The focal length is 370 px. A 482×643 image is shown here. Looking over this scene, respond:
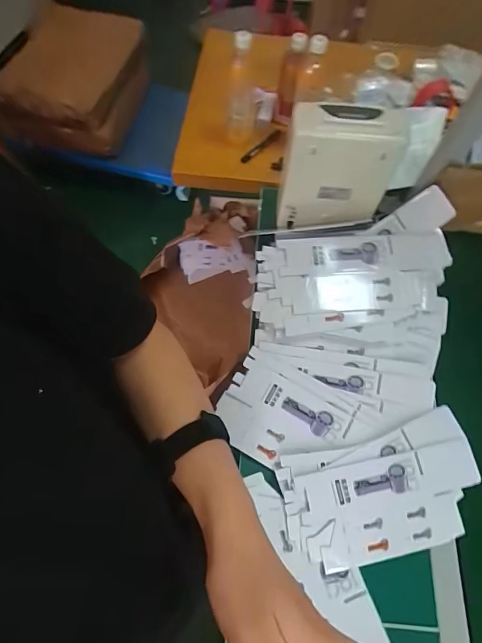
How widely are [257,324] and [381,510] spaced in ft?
1.151

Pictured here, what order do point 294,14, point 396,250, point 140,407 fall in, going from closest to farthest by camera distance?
point 140,407 → point 396,250 → point 294,14

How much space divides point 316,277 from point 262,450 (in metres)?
0.303

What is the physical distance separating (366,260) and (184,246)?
1013mm

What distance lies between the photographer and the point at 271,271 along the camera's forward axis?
648mm

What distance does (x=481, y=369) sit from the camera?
101.7 centimetres

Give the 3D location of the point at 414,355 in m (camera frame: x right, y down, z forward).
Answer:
(0.301, 0.059, 0.638)

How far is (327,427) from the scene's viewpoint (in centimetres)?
60.1

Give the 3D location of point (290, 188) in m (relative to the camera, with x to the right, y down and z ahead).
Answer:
(0.094, -0.252, 0.702)

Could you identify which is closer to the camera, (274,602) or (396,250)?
(274,602)

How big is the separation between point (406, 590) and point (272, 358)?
39.1 centimetres

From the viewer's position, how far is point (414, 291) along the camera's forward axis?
2.089ft

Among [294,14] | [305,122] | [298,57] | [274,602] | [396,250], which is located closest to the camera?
[274,602]

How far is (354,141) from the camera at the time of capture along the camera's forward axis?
599 millimetres

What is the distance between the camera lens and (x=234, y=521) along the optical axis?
0.270 m

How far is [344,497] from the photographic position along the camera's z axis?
0.555m

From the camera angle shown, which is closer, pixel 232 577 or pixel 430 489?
pixel 232 577

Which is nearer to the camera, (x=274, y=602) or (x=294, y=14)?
(x=274, y=602)

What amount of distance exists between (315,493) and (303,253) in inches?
15.36

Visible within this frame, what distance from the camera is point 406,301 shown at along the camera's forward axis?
629 millimetres

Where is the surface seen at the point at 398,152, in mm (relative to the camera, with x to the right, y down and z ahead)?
(263, -280, 619)

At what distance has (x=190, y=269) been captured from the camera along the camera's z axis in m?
1.574

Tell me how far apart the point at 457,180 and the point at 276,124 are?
48.1cm
